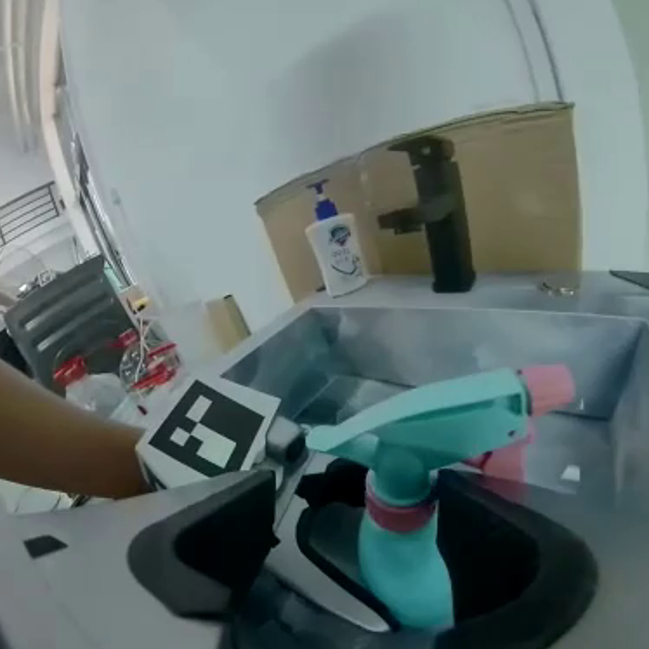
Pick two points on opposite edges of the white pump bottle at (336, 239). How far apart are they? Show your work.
Real size ≈ 7.4 cm
Opposite edges: (310, 249), (356, 233)
Apparent size = √((356 − 310)² + (249 − 233)²) = 49 px
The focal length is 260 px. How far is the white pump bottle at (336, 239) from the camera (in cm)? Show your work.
Distance from the camera = focal length × real size ÷ apparent size = 260 × 7.4 ÷ 49 = 39.3 cm
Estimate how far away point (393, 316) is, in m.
0.33
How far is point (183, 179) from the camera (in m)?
0.69
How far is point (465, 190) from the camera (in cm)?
31.5
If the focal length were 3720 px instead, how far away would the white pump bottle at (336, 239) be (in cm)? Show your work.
Distance from the camera = focal length × real size ÷ apparent size = 3720 × 7.4 ÷ 49 = 561.8 cm
